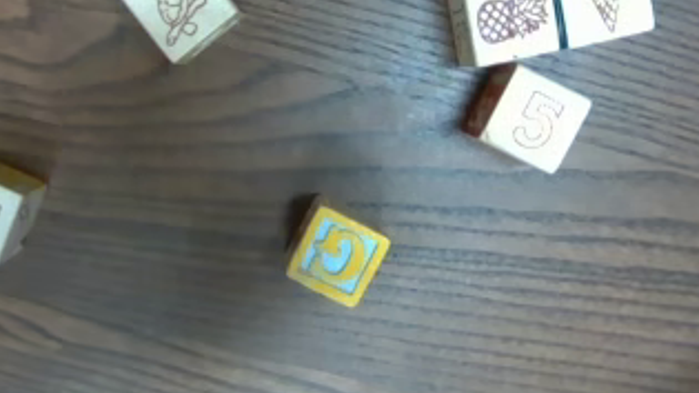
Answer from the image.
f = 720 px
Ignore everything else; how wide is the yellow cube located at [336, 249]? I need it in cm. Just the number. 3.1
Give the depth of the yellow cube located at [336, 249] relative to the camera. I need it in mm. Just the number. 265
